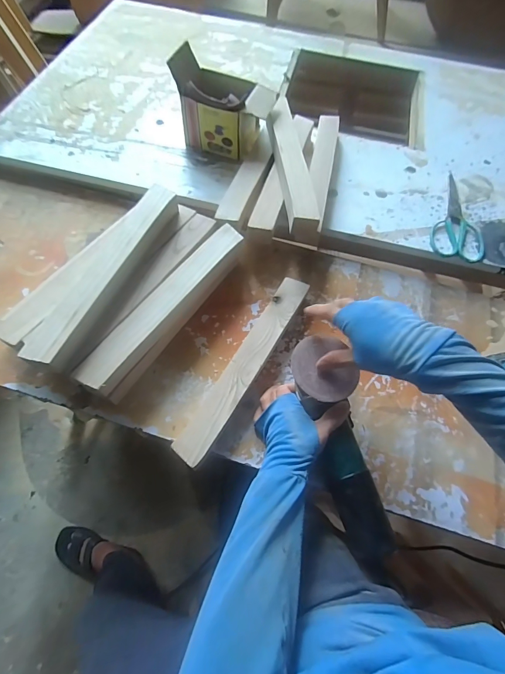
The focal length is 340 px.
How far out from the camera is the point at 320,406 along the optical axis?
483mm

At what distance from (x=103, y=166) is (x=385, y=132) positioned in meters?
0.884

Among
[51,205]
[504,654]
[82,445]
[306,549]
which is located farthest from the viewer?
[82,445]

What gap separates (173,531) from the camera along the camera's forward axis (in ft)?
3.603

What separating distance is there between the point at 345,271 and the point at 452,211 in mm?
262

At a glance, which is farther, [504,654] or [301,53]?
[301,53]

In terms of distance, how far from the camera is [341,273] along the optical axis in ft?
2.241

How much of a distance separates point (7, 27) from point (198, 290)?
1085 mm

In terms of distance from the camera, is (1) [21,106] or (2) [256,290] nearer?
(2) [256,290]

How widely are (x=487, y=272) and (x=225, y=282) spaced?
0.515 meters

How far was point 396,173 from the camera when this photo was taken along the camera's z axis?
2.532 feet

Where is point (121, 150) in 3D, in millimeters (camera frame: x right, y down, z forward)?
(-285, -406, 748)

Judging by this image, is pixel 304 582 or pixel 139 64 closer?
pixel 304 582

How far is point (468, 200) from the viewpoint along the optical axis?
29.13 inches

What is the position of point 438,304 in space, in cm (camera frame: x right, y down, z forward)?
(35.9, -6.3, 66.3)

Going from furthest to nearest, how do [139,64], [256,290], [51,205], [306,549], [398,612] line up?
1. [139,64]
2. [51,205]
3. [256,290]
4. [306,549]
5. [398,612]

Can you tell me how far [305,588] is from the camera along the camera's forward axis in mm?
407

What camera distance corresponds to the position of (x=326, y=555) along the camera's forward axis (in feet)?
1.496

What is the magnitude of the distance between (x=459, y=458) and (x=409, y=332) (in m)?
0.288

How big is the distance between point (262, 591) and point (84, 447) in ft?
3.562

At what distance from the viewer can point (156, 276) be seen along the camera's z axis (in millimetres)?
557

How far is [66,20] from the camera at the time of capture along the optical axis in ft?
5.875

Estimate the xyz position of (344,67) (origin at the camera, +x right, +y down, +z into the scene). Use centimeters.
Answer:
(27.1, -79.2, 100.9)
